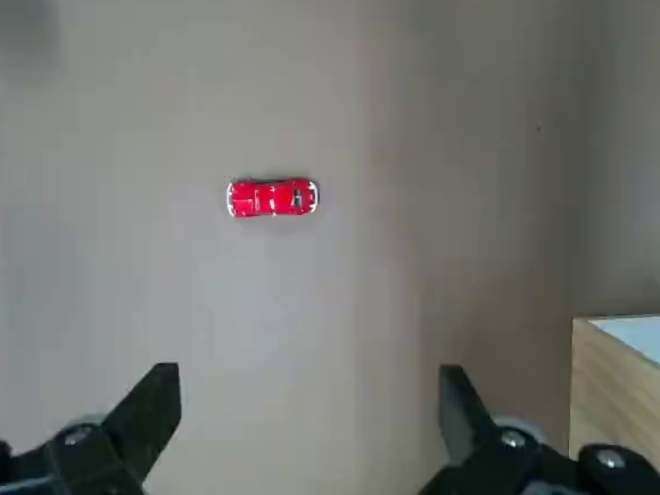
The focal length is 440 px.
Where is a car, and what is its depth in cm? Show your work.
Location: (271, 199)
Opposite edges: (226, 199), (317, 196)
Size in pixels = sqrt((317 - 226)^2 + (199 - 196)^2) = 91 px
Actual size: about 11.8 cm
Distance = focal length * actual size / size in pixels = 440 * 11.8 / 91 = 57.1 cm
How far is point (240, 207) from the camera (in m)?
0.570
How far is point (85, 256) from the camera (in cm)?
59.8
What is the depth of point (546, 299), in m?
0.611
